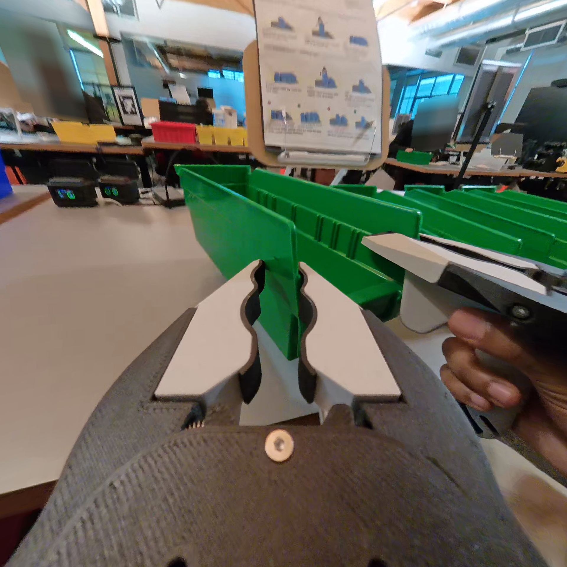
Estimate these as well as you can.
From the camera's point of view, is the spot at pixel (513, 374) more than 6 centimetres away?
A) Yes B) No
A) Yes
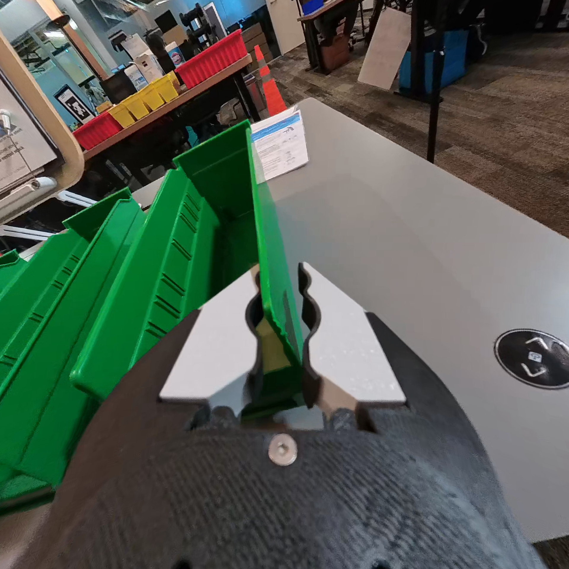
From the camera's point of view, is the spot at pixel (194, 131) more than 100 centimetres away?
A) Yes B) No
A) Yes
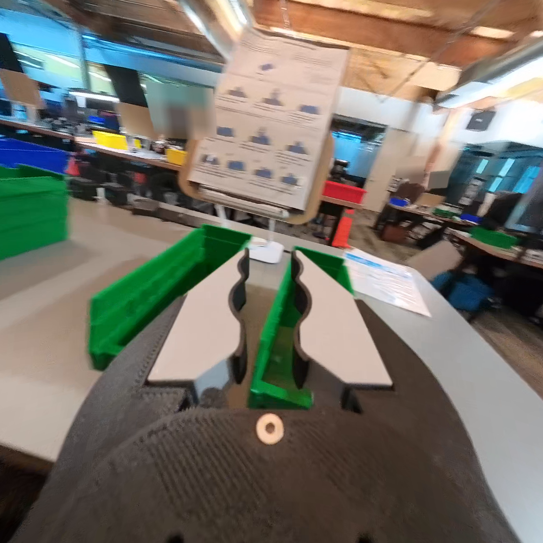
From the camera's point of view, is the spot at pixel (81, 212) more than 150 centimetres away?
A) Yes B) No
B) No
